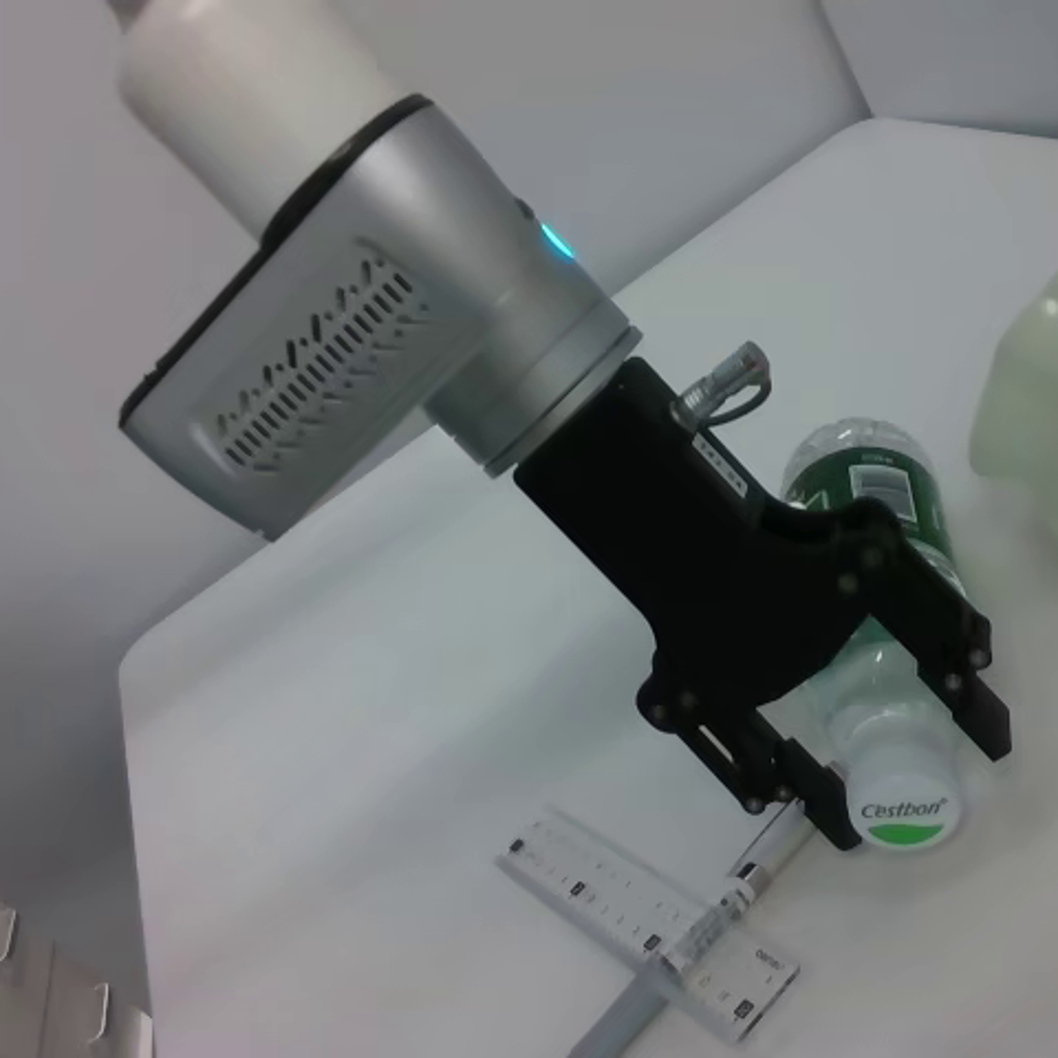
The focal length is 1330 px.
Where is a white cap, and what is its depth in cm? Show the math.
Pixel: (902, 783)
Opposite edges: (847, 794), (962, 794)
Span in pixels = 962 − 847 = 115 px
Actual span ≈ 3.2 cm
Depth = focal length × actual span ÷ span in pixels = 1330 × 3.2 ÷ 115 = 37.0 cm
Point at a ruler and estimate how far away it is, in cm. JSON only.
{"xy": [675, 937], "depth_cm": 40.9}
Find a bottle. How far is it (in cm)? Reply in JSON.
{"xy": [891, 732], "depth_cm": 38.5}
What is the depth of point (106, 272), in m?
0.748
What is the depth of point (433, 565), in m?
0.702
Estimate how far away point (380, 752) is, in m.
0.588
